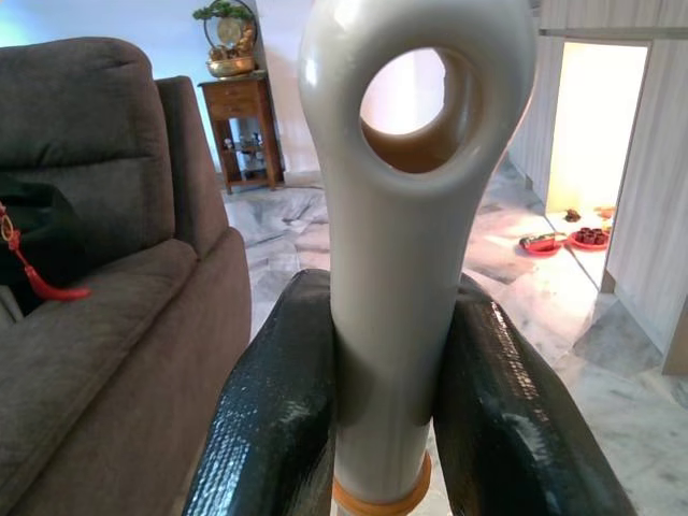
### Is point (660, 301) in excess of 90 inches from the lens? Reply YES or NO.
NO.

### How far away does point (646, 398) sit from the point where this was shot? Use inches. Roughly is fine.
43 inches.

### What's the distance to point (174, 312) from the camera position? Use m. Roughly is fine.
0.84 meters.

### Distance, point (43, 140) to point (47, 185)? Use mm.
114 millimeters.

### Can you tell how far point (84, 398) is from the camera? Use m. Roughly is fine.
0.59 meters.

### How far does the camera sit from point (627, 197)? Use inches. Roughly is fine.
51 inches.

